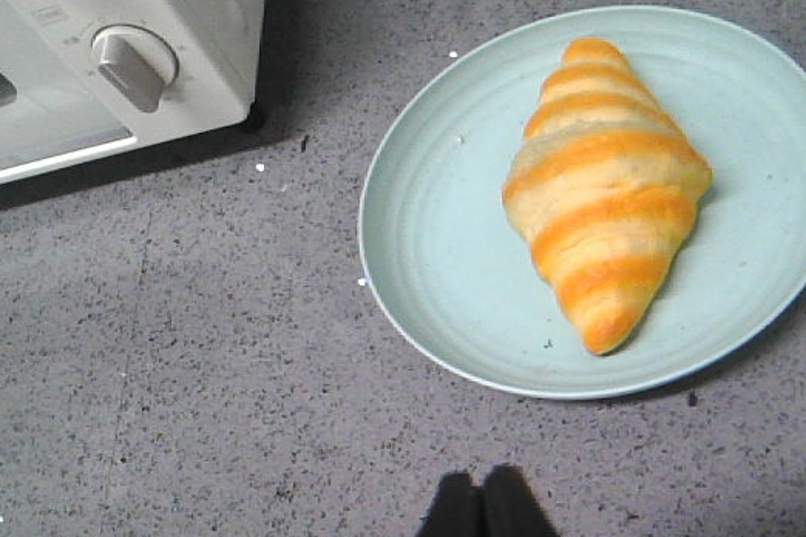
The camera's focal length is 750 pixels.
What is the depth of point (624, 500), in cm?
27.7
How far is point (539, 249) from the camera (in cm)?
30.6
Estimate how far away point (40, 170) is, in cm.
40.9
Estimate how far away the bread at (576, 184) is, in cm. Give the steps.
Real size ≈ 7.7 cm
Endpoints: (518, 152), (682, 242)
Size in pixels = √((682 - 518)² + (242 - 152)²) = 187 px
Distance = focal length × real size / size in pixels = 750 × 7.7 / 187 = 30.9 cm
